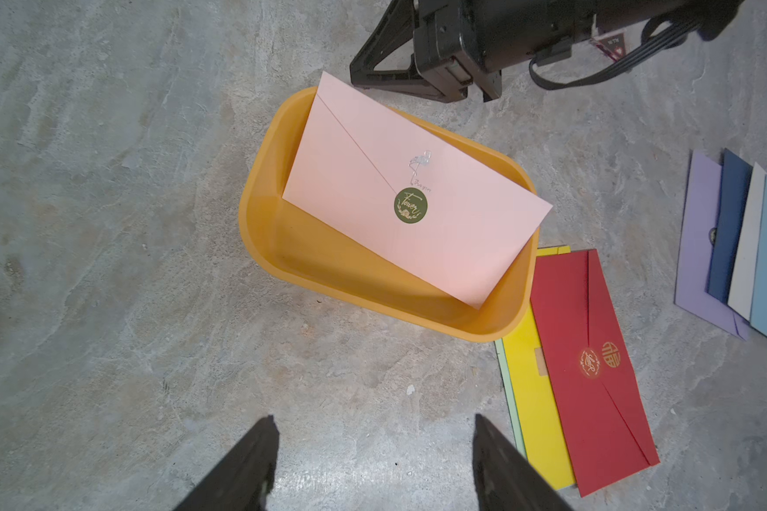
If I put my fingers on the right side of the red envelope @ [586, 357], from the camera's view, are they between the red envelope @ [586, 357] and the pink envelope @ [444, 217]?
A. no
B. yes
A.

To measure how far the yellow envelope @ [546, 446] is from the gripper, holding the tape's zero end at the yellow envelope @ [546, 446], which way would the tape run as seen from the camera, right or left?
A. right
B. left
B.

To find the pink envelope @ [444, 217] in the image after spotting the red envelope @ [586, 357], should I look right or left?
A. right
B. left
B.

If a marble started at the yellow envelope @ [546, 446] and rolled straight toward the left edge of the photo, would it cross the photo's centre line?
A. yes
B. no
A.

